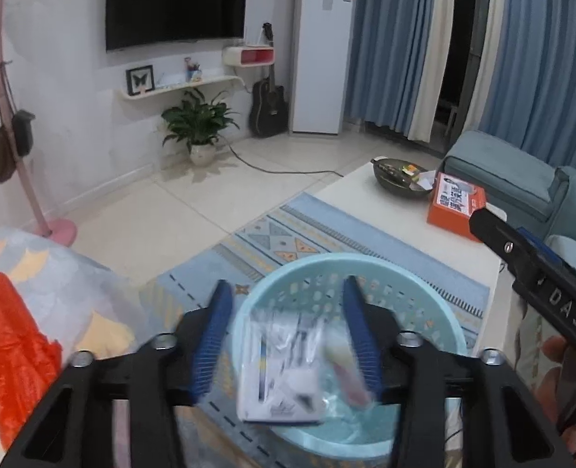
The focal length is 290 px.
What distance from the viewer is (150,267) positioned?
3.880 feet

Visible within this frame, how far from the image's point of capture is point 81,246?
123.0 centimetres

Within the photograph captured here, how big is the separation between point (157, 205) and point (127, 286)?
1.44 meters

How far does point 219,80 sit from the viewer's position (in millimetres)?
1794

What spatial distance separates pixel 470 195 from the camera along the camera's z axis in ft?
3.06

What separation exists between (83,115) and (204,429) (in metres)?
1.66

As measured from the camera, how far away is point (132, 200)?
1560 millimetres

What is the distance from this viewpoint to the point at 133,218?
1.44 meters

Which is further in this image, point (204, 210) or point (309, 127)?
point (309, 127)

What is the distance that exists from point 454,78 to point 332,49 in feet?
3.90

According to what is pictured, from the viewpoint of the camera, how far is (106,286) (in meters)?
0.23

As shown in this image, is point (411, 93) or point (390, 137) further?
point (390, 137)

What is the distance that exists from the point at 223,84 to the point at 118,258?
149.2cm

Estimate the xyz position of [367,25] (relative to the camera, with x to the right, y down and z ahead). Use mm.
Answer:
(719, -1843, 2007)

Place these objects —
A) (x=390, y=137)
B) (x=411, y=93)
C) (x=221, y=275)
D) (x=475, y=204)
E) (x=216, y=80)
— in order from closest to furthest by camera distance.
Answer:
(x=221, y=275)
(x=475, y=204)
(x=216, y=80)
(x=411, y=93)
(x=390, y=137)

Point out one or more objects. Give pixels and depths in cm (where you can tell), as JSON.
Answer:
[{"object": "patterned rug", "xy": [289, 232], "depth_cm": 82.6}, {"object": "orange plastic bag", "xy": [14, 345]}, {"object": "light-blue perforated basket", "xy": [413, 305], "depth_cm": 36.5}, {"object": "milk carton", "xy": [282, 366]}]

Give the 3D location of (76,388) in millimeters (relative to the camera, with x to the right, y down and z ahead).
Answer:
(-56, 43, 53)

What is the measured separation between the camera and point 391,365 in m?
0.07
